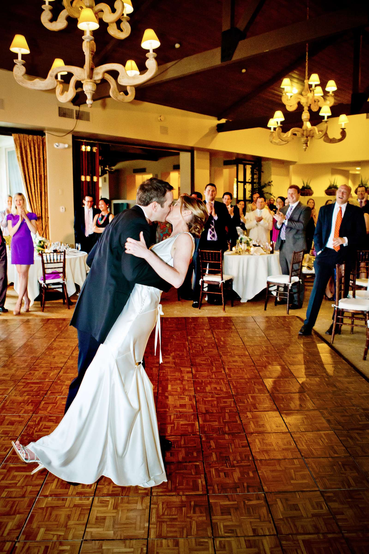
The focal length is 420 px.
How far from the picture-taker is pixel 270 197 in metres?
13.6

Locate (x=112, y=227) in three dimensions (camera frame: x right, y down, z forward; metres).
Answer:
(-0.33, -0.23, 1.92)

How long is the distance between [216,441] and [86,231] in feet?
20.9

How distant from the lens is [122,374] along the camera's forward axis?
2.03 metres

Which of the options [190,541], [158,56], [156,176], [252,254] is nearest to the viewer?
[190,541]

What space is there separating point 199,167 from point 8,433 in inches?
380

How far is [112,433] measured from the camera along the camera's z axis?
2029 mm

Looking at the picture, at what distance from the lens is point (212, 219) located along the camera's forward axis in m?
6.27

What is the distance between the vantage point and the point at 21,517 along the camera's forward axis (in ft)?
6.34

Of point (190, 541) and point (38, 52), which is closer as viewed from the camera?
point (190, 541)

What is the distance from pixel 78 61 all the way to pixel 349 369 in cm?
691

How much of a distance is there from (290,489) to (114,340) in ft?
3.86

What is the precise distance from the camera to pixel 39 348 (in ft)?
14.3

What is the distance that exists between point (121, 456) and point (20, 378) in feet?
6.02

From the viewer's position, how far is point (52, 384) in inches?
134

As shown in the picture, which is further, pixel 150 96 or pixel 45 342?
pixel 150 96

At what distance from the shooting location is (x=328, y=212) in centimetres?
477

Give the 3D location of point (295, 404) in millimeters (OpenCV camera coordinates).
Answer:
(822, 943, 3086)

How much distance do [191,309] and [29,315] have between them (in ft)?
7.58

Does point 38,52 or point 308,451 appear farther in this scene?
point 38,52

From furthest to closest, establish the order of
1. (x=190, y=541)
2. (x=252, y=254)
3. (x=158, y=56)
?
1. (x=158, y=56)
2. (x=252, y=254)
3. (x=190, y=541)

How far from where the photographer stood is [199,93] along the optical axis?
380 inches

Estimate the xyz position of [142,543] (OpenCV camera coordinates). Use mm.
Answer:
(-181, 1136, 1787)
